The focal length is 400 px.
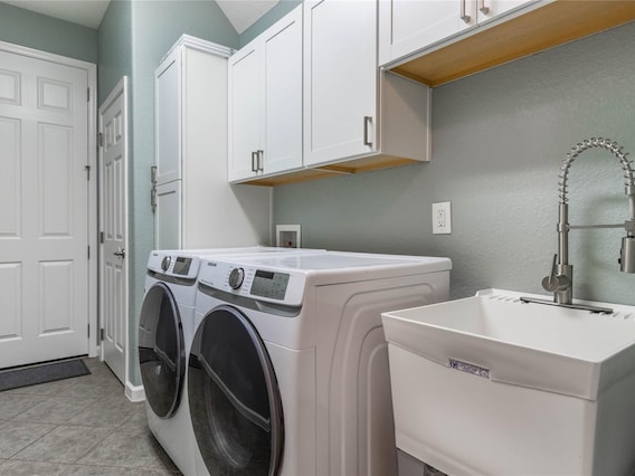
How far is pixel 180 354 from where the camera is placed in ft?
4.89

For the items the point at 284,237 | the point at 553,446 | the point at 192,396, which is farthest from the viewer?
the point at 284,237

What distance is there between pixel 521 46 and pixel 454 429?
115 cm

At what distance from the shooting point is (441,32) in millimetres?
1200

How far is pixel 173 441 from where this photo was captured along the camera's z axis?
163 cm

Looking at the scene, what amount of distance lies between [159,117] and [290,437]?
212 cm

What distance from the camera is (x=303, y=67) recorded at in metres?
1.74

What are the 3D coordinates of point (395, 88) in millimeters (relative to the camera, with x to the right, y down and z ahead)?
(285, -549, 1470)

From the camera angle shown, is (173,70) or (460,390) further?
(173,70)

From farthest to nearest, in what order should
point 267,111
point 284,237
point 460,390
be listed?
point 284,237 > point 267,111 > point 460,390

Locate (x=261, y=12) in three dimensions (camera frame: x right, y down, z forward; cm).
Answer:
(-36, -145, 255)

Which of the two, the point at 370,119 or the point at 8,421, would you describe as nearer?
the point at 370,119

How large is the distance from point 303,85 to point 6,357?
9.83 feet

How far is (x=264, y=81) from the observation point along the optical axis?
2000 millimetres

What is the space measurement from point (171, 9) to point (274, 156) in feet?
4.69

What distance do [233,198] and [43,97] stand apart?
1.96 m

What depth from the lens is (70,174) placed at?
3.17 metres

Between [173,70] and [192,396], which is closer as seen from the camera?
[192,396]

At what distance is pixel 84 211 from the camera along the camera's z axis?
10.6 feet

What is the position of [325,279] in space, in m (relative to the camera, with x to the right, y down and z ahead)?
(0.02, 0.11, 1.05)

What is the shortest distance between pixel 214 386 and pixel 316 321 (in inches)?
19.4

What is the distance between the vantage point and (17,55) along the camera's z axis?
116 inches

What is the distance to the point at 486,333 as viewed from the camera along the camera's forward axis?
1.27 meters
